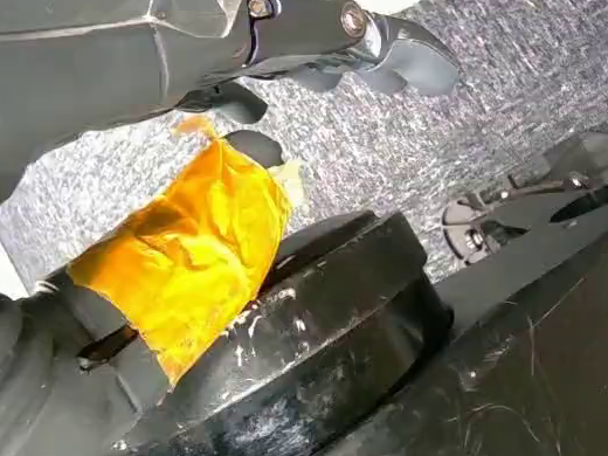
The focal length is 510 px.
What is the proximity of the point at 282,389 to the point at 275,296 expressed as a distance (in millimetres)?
15

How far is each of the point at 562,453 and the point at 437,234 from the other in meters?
0.24

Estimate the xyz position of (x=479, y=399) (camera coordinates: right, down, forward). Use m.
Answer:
(0.030, 0.029, 0.083)

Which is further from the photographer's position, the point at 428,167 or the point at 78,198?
the point at 78,198

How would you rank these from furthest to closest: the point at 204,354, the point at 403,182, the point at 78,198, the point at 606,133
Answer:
the point at 78,198
the point at 403,182
the point at 606,133
the point at 204,354

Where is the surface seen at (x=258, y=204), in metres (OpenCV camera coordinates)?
(-0.007, -0.004, 0.085)

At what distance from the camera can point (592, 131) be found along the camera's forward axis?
260 millimetres

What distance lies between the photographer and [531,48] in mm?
269

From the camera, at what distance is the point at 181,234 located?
0.08 metres

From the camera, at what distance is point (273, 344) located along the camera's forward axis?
79 mm

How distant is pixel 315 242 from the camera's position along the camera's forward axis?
0.299ft

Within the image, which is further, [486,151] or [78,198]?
[78,198]

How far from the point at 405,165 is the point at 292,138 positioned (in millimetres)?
86

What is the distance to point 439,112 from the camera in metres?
0.30

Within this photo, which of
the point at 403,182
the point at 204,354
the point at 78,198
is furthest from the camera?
the point at 78,198

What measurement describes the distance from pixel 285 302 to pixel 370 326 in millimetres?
15

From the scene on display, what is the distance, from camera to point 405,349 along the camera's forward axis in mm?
88

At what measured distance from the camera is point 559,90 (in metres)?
0.27

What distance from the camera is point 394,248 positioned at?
0.303 ft

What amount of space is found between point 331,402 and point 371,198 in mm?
269

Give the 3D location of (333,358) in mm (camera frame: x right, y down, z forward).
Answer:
(5, 21, 81)

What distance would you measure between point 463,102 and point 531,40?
0.05 m

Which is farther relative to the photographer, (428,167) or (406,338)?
(428,167)
